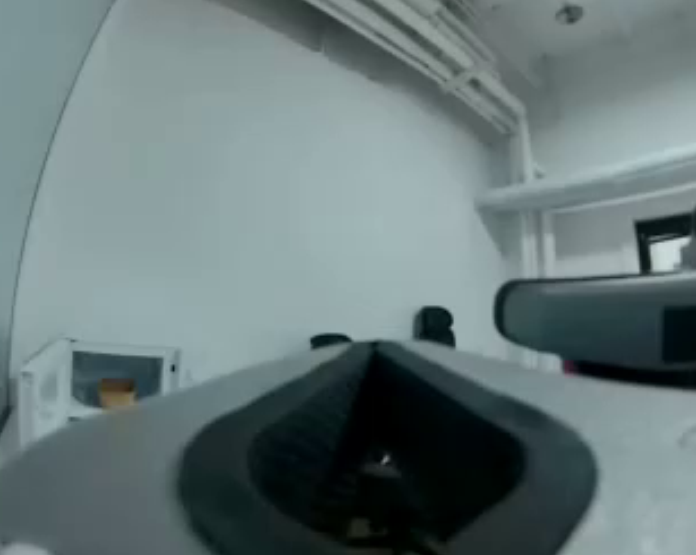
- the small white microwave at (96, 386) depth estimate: 1.2 m
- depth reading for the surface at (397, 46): 1.9 m
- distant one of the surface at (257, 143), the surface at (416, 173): The surface at (416, 173)
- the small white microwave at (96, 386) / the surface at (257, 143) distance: 1.3 m
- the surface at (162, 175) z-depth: 1.4 m
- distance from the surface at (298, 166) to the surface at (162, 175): 0.8 m
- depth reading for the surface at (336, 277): 2.0 m
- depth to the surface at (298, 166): 1.9 m
